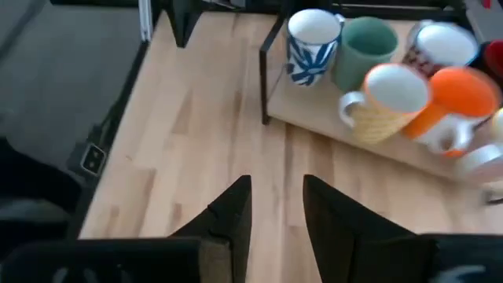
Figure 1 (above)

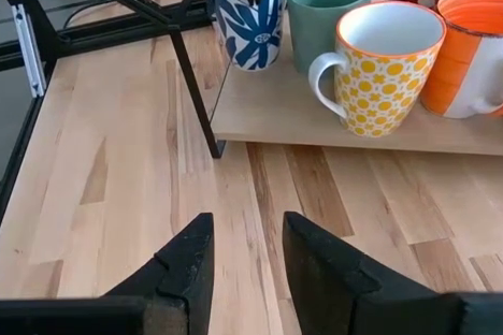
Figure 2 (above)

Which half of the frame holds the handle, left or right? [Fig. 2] right
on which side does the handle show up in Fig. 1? right
